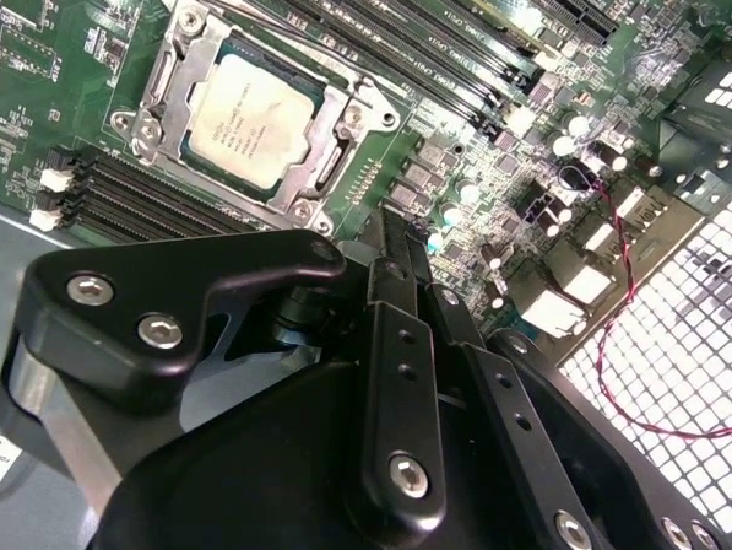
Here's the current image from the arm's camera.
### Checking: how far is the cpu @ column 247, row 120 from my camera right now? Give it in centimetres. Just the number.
18.8

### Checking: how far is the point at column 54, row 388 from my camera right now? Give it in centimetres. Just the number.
6.8

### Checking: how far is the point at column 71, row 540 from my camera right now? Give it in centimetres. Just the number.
13.4

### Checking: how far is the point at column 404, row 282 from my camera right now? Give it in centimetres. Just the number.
12.1

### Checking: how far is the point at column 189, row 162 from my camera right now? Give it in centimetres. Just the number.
20.1

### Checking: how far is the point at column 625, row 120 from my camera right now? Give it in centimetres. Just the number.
19.8

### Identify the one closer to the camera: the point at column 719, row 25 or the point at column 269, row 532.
point at column 269, row 532

